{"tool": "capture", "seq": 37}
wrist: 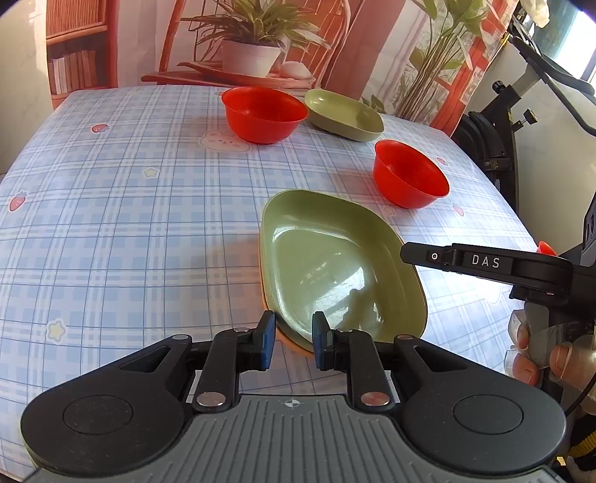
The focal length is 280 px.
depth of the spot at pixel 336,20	49.0 centimeters.
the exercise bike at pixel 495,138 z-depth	73.2 centimeters.
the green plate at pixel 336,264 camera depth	22.9 centimeters.
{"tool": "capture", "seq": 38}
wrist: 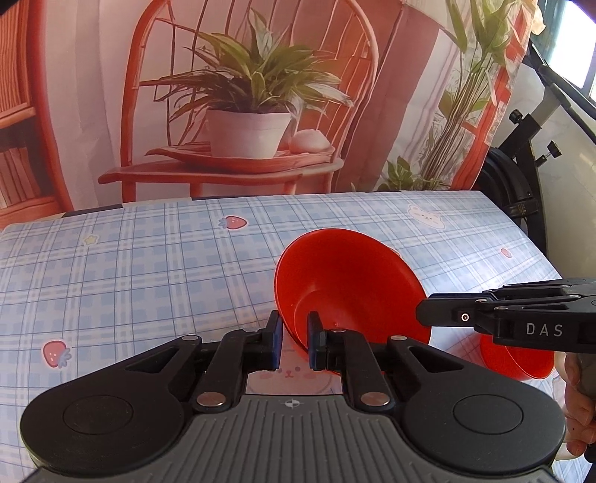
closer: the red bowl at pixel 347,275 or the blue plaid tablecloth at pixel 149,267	The red bowl.
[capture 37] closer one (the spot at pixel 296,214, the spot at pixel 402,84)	The spot at pixel 296,214.
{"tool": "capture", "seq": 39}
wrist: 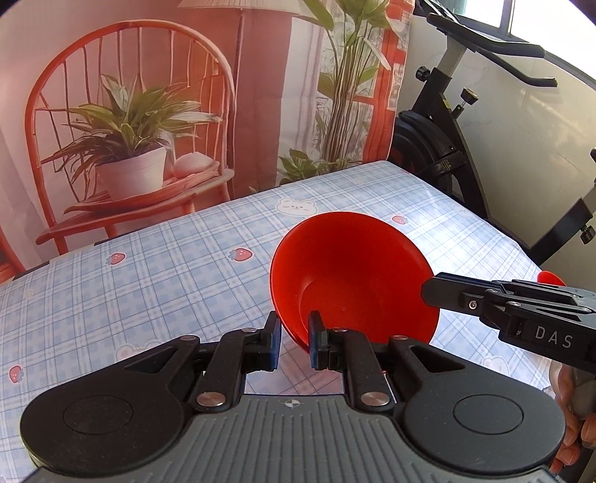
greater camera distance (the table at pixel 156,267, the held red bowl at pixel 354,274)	The table.
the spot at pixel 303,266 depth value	19.0 centimeters.
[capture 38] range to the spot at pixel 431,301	17.4 centimeters.
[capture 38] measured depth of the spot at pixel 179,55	29.1 centimeters.
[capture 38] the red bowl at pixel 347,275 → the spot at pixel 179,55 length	36.1 centimeters.
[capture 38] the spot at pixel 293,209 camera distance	35.1 centimeters.
